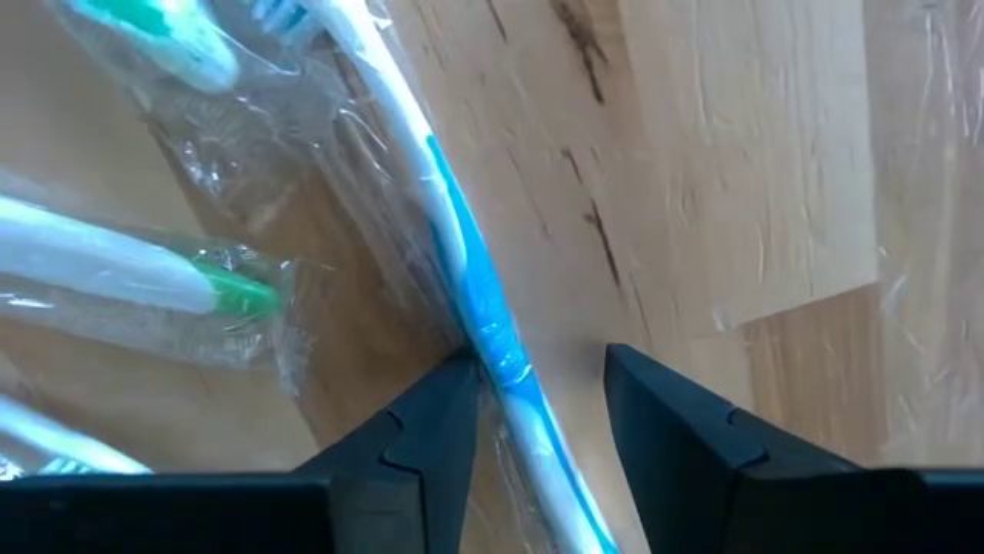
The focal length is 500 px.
Query: Measure how far the toothbrush seen at x=63, y=253 is from the gripper's fingertips. Measure in mm. Reply in plain English.
Result: It's 93 mm.
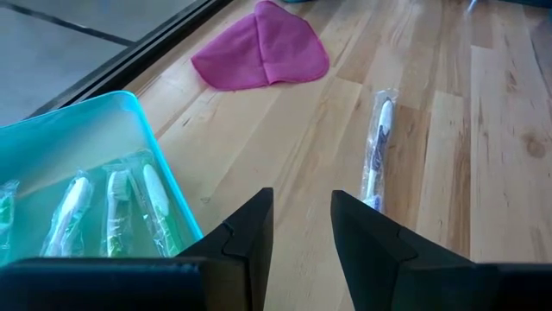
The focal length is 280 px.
Query: Measure how far the toothbrush seen at x=119, y=211 is from the gripper's fingertips. Measure in mm. Reply in plain English.
Result: It's 193 mm.
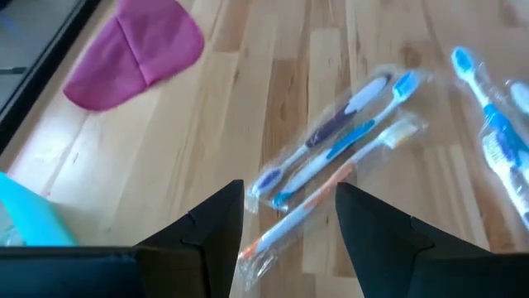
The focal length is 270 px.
Query: Measure how far the blue-and-white toothbrush seen at x=506, y=149 is from the gripper's fingertips. Measure in mm. Reply in plain English.
Result: It's 207 mm.
